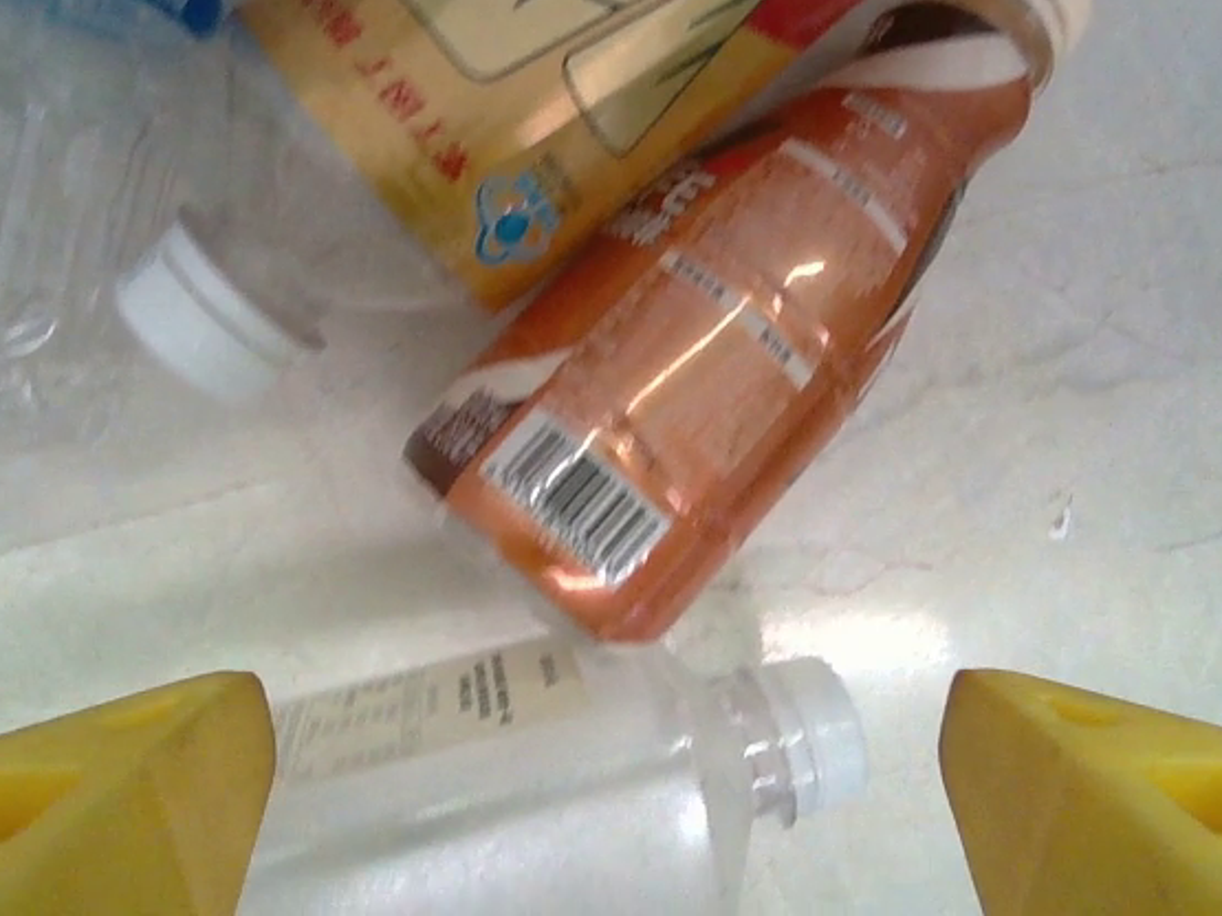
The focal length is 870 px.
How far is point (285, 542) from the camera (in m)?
0.185
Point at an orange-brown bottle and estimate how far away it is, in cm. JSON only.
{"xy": [663, 393], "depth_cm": 13.3}
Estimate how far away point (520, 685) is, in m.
0.167
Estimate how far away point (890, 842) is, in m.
0.224
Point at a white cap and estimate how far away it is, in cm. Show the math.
Location: (179, 304)
Endpoints: (139, 266), (274, 379)
Size in the image = √((274 − 139)² + (379 − 266)²) = 176 px
Physical size ≈ 2.7 cm
Depth = focal length × physical size / size in the image = 870 × 2.7 / 176 = 13.3 cm
